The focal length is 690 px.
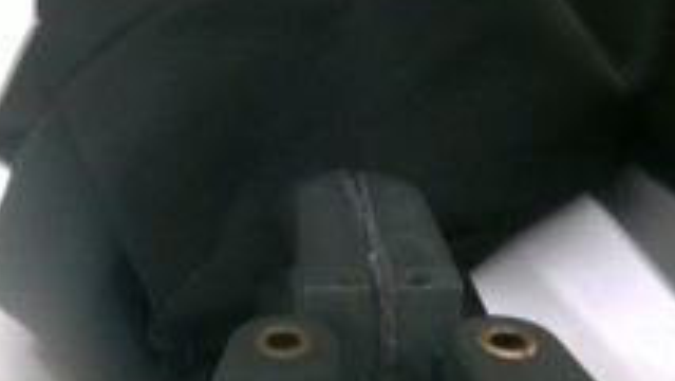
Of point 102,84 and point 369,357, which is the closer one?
point 369,357

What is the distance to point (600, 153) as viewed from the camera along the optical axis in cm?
14.2

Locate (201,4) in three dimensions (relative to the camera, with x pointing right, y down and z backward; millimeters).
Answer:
(-25, -34, -125)

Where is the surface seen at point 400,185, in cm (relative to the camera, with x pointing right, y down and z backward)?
(1.0, -0.1, -10.8)

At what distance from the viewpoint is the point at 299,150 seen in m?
0.12

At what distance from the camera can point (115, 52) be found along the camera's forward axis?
123 millimetres

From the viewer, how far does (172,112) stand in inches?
4.75

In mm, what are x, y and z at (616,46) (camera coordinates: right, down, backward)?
(55, -28, -139)

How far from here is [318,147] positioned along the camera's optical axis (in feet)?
0.41

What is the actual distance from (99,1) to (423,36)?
0.07 m

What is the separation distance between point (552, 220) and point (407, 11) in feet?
0.17

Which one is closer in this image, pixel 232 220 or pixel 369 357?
pixel 369 357

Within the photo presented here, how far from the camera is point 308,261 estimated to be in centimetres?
8.2

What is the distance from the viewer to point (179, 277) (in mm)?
116

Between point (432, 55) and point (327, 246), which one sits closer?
point (327, 246)

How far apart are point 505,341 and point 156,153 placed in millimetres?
71

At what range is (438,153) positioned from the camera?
13.0 cm

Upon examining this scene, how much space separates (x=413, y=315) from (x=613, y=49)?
8.7 centimetres

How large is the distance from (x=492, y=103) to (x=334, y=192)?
0.04 meters

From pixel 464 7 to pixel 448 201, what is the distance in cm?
3.7

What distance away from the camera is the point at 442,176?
0.424 feet
